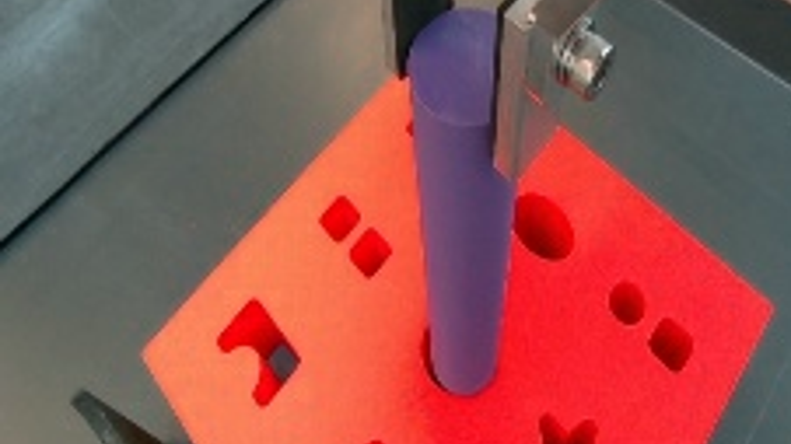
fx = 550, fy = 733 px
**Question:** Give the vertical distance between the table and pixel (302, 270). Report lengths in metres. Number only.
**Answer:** 0.048

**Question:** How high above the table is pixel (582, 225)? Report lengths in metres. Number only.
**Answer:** 0.048

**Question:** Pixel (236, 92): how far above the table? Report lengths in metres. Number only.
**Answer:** 0.000

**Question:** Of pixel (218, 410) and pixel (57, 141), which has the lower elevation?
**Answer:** pixel (57, 141)

